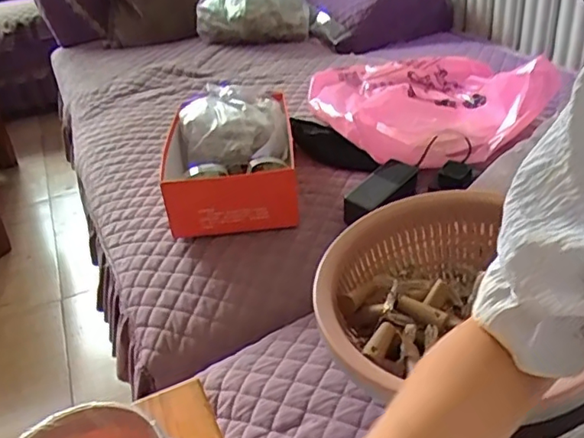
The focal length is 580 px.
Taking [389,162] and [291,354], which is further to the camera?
[389,162]

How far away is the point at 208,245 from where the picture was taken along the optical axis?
84.2cm

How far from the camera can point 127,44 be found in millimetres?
1587

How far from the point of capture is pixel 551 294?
321 mm

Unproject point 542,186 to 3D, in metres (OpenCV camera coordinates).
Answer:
(0.140, -0.018, 0.324)

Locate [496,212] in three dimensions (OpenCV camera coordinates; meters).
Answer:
(0.231, -0.007, 0.654)

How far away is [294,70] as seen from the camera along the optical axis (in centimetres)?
132.6

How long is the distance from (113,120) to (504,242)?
1094mm

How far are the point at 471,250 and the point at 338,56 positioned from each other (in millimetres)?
856

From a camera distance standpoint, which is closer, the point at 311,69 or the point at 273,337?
the point at 273,337

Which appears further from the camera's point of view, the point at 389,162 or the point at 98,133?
the point at 98,133

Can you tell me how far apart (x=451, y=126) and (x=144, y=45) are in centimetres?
99.4

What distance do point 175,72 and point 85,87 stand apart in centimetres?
24.8

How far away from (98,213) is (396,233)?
1.963 feet

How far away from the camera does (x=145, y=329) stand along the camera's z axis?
0.780 meters

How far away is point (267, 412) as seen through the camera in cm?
62.0

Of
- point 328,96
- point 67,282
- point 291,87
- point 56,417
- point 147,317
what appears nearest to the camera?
point 56,417

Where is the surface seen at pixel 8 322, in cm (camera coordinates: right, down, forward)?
(-71.4, 26.1, 145.9)

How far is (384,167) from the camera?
2.895ft

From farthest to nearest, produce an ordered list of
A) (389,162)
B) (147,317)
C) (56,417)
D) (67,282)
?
1. (67,282)
2. (389,162)
3. (147,317)
4. (56,417)

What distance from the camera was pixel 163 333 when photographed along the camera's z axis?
76.2 cm

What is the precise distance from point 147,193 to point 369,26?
0.768 m

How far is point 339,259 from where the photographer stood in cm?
60.4
